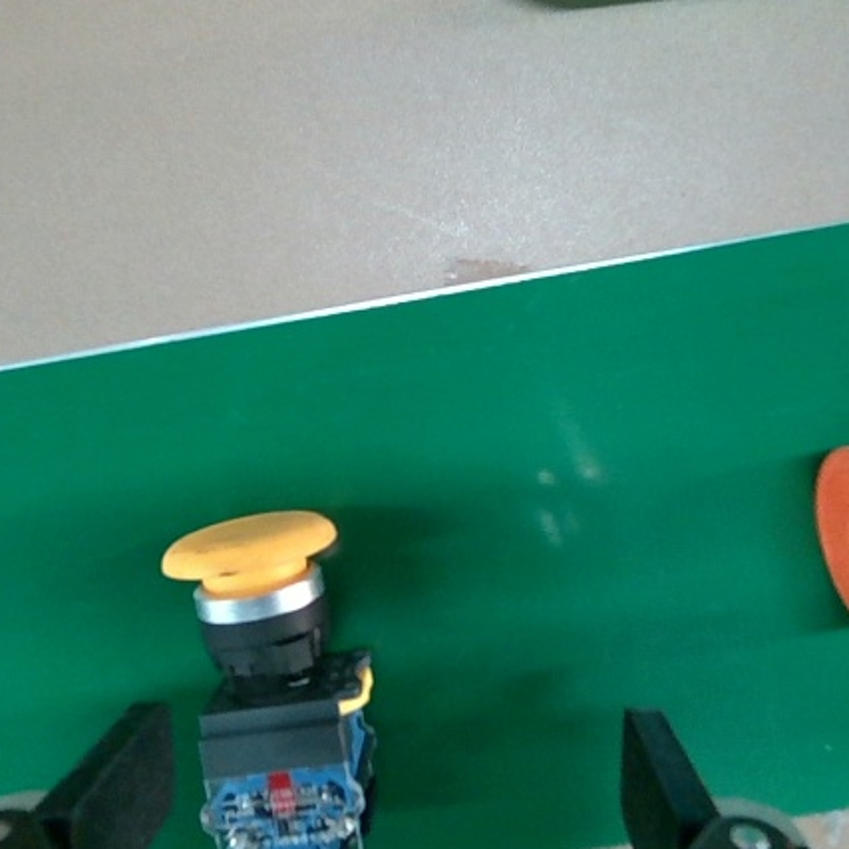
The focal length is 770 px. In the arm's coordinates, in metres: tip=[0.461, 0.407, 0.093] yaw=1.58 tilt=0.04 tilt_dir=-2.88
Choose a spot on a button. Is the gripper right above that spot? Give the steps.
Button: at (275, 706)
Going straight down, the gripper lands at: (411, 678)
Error right in the image ≈ -0.027 m
Error up in the image ≈ 0.006 m, ignoring height (the point only appears below the landing spot because of the viewpoint)
Image right, in the arm's axes = (cos(yaw), sin(yaw)) = (cos(1.58), sin(1.58)) = (-0.009, 1.000)
Image up, in the arm's axes = (-sin(yaw), cos(yaw)) = (-1.000, -0.009)
Move = error right · image right + error up · image up = -0.027 · (-0.009, 1.000) + 0.006 · (-1.000, -0.009) = (-0.006, -0.027) m
Goal = tip + move = (0.461, 0.407) + (-0.006, -0.027) = (0.455, 0.380) m
Distance to move = √((-0.006)² + (-0.027)²) = 0.028 m
Lined up (within 0.02 m)? 0.028 ≥ 0.02, so no
